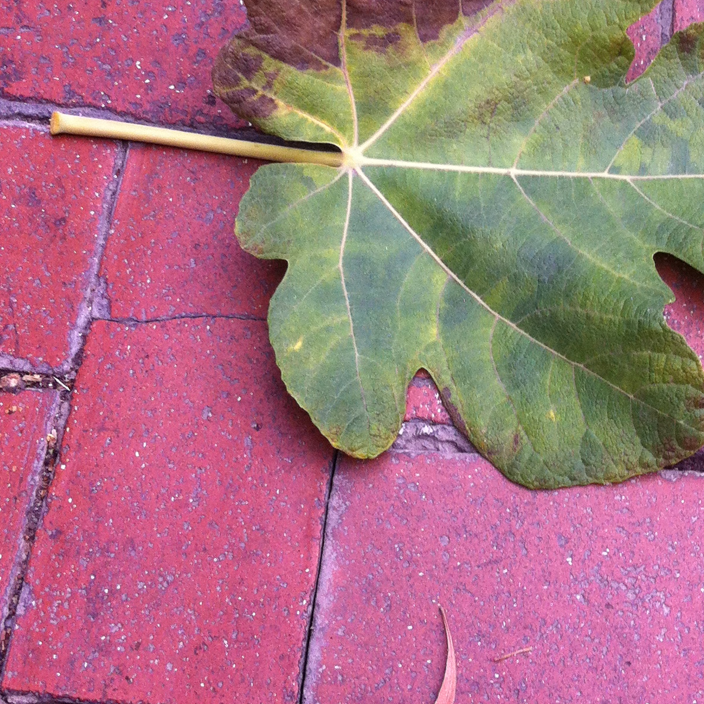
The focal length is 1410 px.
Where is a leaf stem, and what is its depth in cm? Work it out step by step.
Location: (189, 140)
Edges: (52, 121), (343, 163)
Apparent size = √((343 − 52)² + (163 − 121)²) = 294 px
Real size ≈ 10.4 cm
Depth = focal length × real size ÷ apparent size = 1410 × 10.4 ÷ 294 = 49.9 cm
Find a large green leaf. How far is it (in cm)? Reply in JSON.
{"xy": [530, 151], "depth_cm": 48.5}
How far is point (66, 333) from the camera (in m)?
0.511
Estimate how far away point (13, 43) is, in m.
0.527
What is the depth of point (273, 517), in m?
0.498
